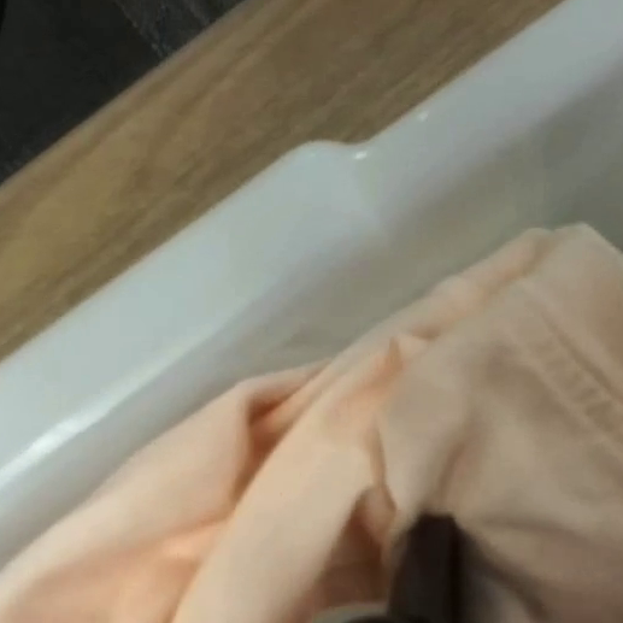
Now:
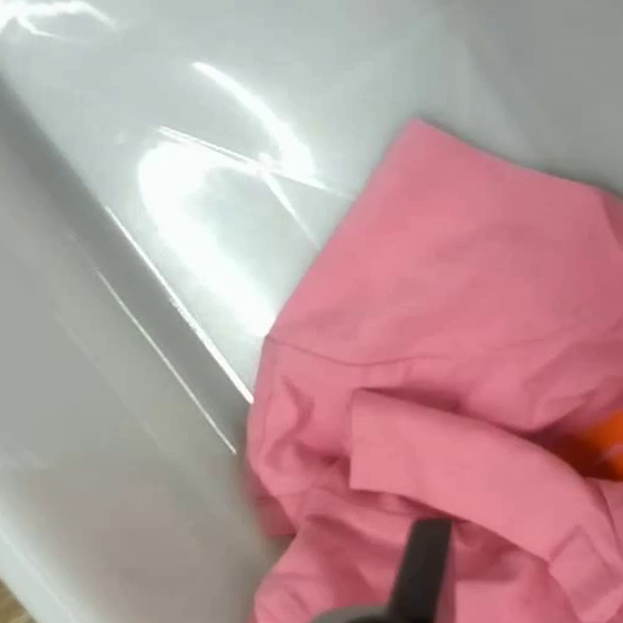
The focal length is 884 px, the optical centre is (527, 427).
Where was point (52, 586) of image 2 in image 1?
out of view
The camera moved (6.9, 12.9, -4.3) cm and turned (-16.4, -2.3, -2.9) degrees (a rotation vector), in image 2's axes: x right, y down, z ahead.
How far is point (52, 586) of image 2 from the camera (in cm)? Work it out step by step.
Same point in image 1: out of view, so can't triangulate
Estimated depth ≈ 22.5 cm
